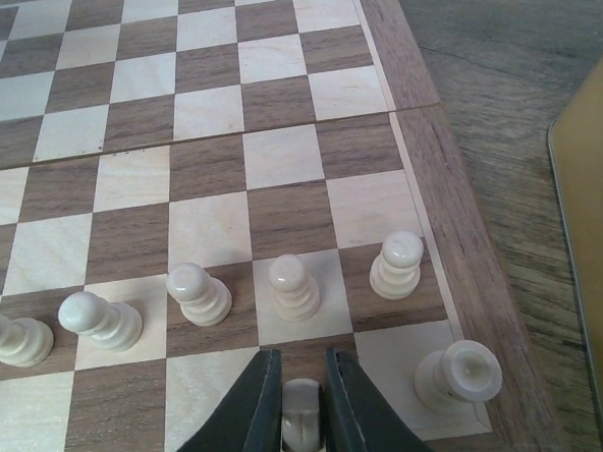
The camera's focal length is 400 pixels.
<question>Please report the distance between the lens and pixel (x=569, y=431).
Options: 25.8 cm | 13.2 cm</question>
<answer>13.2 cm</answer>
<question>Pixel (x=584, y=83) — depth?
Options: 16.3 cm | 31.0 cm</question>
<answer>16.3 cm</answer>
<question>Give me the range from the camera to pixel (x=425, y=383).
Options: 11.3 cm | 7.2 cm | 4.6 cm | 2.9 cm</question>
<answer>11.3 cm</answer>
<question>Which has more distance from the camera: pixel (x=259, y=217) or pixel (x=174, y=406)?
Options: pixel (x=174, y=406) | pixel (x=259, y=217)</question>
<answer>pixel (x=259, y=217)</answer>
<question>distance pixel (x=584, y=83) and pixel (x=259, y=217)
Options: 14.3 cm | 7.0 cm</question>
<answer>14.3 cm</answer>
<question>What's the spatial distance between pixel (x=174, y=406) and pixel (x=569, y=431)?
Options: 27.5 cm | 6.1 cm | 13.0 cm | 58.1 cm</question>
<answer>13.0 cm</answer>
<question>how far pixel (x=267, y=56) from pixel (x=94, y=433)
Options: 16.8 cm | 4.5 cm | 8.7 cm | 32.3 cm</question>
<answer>16.8 cm</answer>
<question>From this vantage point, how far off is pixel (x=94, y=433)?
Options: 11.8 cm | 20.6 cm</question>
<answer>11.8 cm</answer>
